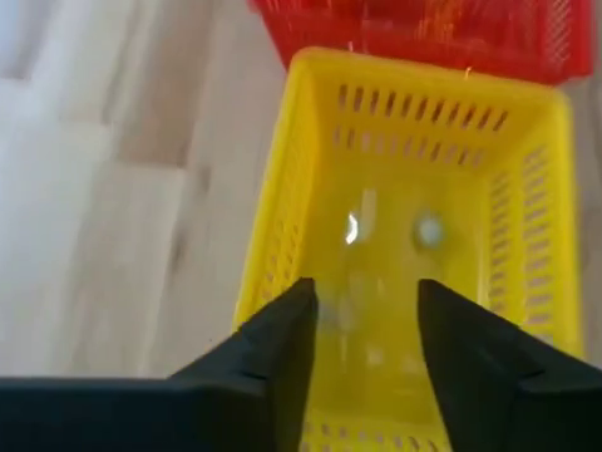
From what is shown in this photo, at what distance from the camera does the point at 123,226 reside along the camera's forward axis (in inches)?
8.07

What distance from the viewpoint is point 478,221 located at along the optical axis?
198 millimetres

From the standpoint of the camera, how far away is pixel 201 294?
0.194 metres

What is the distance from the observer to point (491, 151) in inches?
7.41

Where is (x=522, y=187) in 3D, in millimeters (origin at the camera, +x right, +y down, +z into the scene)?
(96, -17, 167)

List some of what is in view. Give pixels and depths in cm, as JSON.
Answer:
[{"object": "yellow basket", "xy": [533, 239], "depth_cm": 15.4}]

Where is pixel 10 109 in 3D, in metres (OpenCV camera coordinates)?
(-0.153, -0.061, 0.227)

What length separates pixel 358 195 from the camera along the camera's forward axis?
0.207 m

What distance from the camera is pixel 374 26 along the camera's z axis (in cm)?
17.2

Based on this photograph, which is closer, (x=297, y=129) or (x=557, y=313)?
(x=557, y=313)

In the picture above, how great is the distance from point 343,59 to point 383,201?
0.072 m

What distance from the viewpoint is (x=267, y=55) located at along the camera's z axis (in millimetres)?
238

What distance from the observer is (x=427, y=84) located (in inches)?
6.58

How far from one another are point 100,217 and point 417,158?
0.525ft

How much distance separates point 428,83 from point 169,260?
0.142m

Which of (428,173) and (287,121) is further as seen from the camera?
(428,173)

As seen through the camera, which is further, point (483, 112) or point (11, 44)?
point (11, 44)
